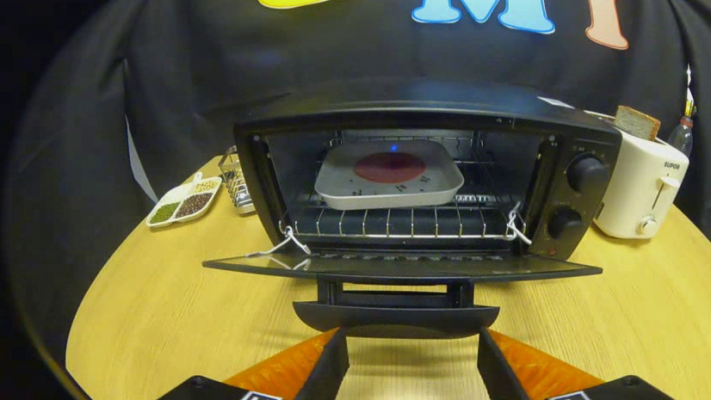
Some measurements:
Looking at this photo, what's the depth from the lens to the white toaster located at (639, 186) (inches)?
7.7 in, roughly.

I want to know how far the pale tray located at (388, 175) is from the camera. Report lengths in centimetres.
It's roughly 29.2 cm from the lens.

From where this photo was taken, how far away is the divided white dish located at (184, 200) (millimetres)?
About 457 mm.

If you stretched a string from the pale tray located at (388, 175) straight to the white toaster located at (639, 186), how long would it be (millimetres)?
310 mm or so.

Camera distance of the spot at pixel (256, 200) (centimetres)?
Approximately 22.4 cm.

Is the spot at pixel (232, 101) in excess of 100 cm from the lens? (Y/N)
N

